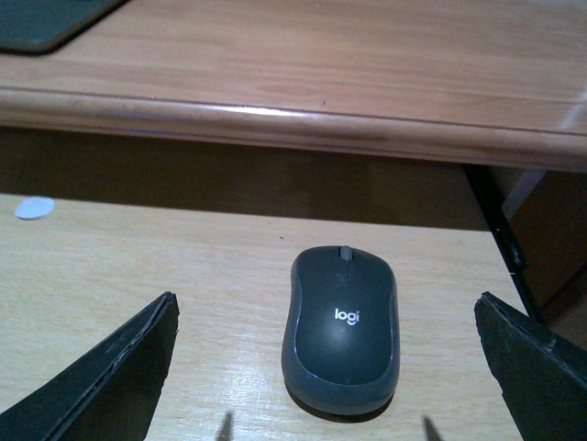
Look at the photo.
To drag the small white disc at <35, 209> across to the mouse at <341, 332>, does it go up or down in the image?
down
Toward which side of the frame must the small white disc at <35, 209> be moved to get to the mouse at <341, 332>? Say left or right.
right
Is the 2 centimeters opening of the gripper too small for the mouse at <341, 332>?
yep
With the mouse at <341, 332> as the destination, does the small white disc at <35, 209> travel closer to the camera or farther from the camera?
closer
